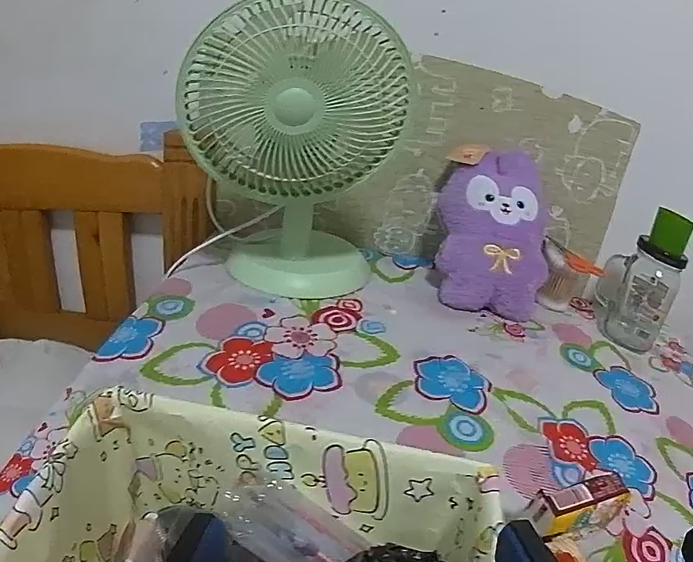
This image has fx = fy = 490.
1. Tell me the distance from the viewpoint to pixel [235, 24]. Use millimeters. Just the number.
383
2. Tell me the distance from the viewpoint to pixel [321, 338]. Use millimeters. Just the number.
467
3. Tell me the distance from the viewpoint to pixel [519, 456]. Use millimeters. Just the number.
351
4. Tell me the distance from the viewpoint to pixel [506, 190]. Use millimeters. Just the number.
573
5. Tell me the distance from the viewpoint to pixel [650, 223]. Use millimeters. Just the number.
635
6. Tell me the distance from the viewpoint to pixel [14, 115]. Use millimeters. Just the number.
644
